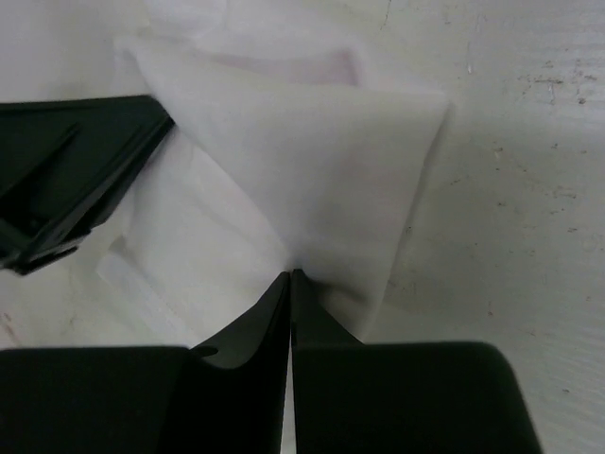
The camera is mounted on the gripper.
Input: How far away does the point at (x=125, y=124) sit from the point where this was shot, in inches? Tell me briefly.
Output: The depth of the point at (x=125, y=124) is 6.4 inches.
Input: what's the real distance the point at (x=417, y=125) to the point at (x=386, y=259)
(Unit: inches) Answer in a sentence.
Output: From the point at (x=417, y=125) to the point at (x=386, y=259) it is 1.8 inches.
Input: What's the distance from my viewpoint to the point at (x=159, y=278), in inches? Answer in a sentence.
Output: Relative to the camera, the point at (x=159, y=278) sits at a depth of 8.9 inches.
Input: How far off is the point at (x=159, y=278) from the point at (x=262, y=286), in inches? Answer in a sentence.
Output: The distance separating the point at (x=262, y=286) and the point at (x=159, y=278) is roughly 3.6 inches.
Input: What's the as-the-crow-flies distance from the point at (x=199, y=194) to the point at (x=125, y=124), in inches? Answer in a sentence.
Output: The Euclidean distance from the point at (x=199, y=194) to the point at (x=125, y=124) measures 1.8 inches.
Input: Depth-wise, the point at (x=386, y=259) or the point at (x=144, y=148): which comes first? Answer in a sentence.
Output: When the point at (x=386, y=259) and the point at (x=144, y=148) are compared by distance to the camera, the closer is the point at (x=386, y=259).
